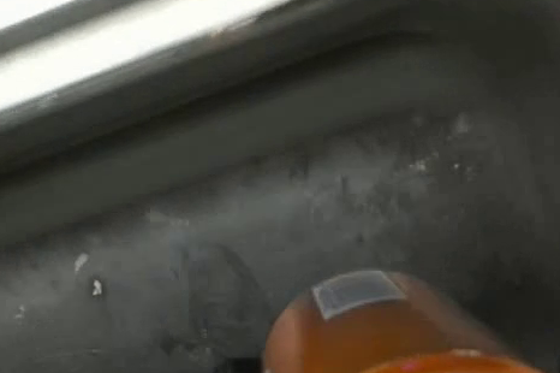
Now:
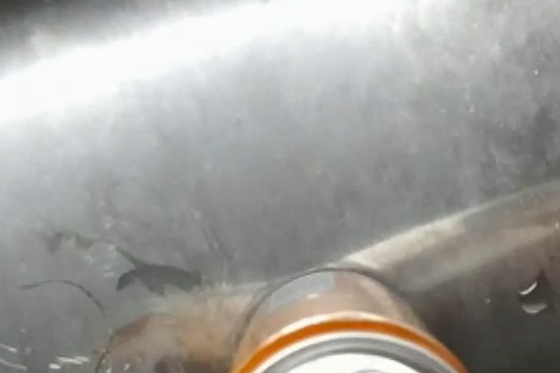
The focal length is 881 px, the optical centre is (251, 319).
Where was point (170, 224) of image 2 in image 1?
[245, 331]
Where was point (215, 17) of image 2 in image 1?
[271, 195]
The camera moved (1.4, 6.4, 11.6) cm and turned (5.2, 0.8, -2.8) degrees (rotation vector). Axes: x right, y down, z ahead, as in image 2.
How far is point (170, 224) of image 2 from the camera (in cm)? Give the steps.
Match in image 1: (245, 331)
Lens distortion: small
Without the rotation = (245, 331) rotated by (-5.2, -0.8, 2.8) degrees = (230, 411)
Disparity in y = 411 - 224 = 187 px
Pixels from centre = 411 - 319 = 92 px
Depth = (focal length * move down - pixels from centre * move ahead) / disparity = (881 * 6.4 - 92 * 11.6) / 187 = (5638.4 - 1067.2) / 187 = 4571.2 / 187 = 24.4 cm
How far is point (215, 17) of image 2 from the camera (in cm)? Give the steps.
Match in image 1: (271, 195)
Lens distortion: small
Without the rotation = (271, 195) rotated by (-5.2, -0.8, 2.8) degrees = (263, 277)
Disparity in y = 277 - 17 = 260 px
Pixels from centre = 277 - 319 = -42 px
Depth = (focal length * move down - pixels from centre * move ahead) / disparity = (881 * 6.4 - (-42) * 11.6) / 260 = (5638.4 - (-487.2)) / 260 = 6125.6 / 260 = 23.6 cm
